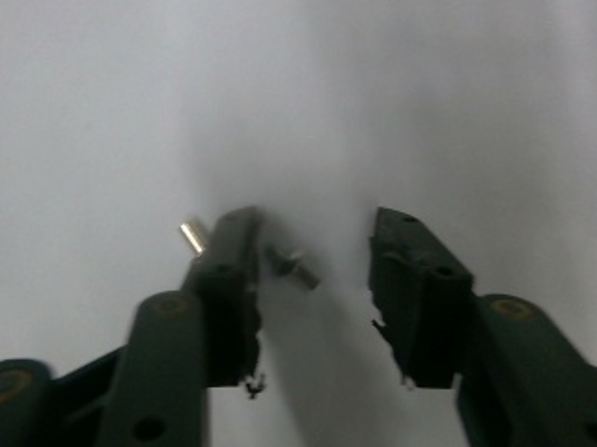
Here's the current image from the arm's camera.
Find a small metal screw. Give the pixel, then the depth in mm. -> 297,267, 111 millimeters
